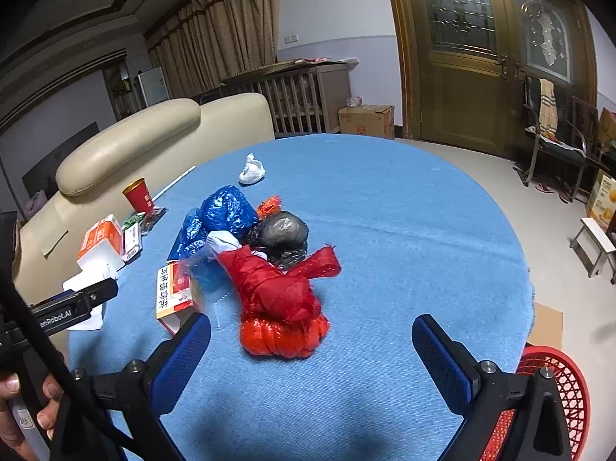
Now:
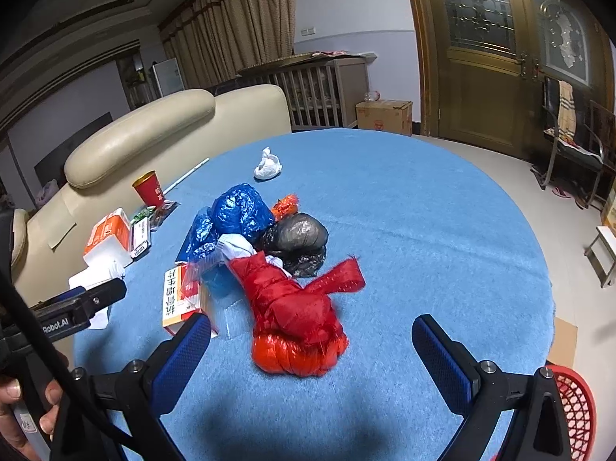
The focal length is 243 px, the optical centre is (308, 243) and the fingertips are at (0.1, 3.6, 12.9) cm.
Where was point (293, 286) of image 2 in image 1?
[275, 272]
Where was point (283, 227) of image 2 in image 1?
[266, 224]
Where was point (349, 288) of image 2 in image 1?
[327, 273]
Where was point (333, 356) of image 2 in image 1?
[315, 336]
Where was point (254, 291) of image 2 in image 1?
[241, 279]
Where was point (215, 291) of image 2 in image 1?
[205, 286]
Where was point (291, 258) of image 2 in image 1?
[275, 253]
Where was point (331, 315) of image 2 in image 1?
[310, 295]
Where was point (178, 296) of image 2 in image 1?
[171, 291]
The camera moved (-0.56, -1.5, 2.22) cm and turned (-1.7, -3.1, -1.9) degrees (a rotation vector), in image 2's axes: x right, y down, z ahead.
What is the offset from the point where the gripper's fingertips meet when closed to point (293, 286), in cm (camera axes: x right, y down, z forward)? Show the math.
Same point in image 1: (275, 272)
Lens distortion: small
With the camera's turn undone = (275, 272) rotated by (1.7, 3.1, 1.9) degrees = (288, 264)
Disparity in y = 264 - 286 = -22 px
Pixels from centre = 264 - 243 = 21 px
Depth = (focal length × move down - pixels from centre × move ahead) / disparity = (243 × (-1.5) - 21 × 2.22) / (-22) = (-364.5 - 46.62) / (-22) = -411.12 / (-22) = 18.7 cm
Right of the camera = (x - centre x) × depth / focal length = (293 - 308) × 18.7 / 243 = -1.2 cm
Down from the camera = (y - centre y) × depth / focal length = (286 - 243) × 18.7 / 243 = 3.3 cm
Offset = (right, down, depth) - fingertips = (-1.2, 3.3, 18.7) - (0.1, 3.6, 12.9) = (-1.3, -0.3, 5.8) cm
Between the fingers? no
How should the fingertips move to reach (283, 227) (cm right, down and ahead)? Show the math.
Same point in image 1: (266, 224)
Lens distortion: small
With the camera's turn undone = (266, 224) rotated by (1.7, 3.1, 1.9) degrees = (280, 216)
Disparity in y = 216 - 227 = -11 px
Pixels from centre = 216 - 243 = -27 px
Depth = (focal length × move down - pixels from centre × move ahead) / disparity = (243 × (-1.5) - (-27) × 2.22) / (-11) = (-364.5 - (-59.94)) / (-11) = -304.56 / (-11) = 27.7 cm
Right of the camera = (x - centre x) × depth / focal length = (283 - 308) × 27.7 / 243 = -2.8 cm
Down from the camera = (y - centre y) × depth / focal length = (227 - 243) × 27.7 / 243 = -1.8 cm
Offset = (right, down, depth) - fingertips = (-2.8, -1.8, 27.7) - (0.1, 3.6, 12.9) = (-2.9, -5.4, 14.8) cm
Between the fingers? no
